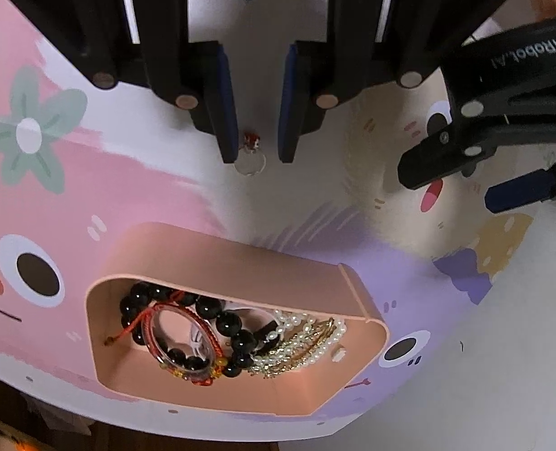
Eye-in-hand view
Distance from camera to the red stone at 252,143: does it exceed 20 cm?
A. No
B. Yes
A

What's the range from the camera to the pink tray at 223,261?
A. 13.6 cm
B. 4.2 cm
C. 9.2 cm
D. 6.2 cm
A

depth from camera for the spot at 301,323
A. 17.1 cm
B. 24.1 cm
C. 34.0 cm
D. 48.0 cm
A

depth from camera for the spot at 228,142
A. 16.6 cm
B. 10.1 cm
B

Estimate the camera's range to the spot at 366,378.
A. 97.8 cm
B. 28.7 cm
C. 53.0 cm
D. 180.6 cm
B

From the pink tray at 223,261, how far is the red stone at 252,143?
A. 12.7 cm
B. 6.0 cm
B

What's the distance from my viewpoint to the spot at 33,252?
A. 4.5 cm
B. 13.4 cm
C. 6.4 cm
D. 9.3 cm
B

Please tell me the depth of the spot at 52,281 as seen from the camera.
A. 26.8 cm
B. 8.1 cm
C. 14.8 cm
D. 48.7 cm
C

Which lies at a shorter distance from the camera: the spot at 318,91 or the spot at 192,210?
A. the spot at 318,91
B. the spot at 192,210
A

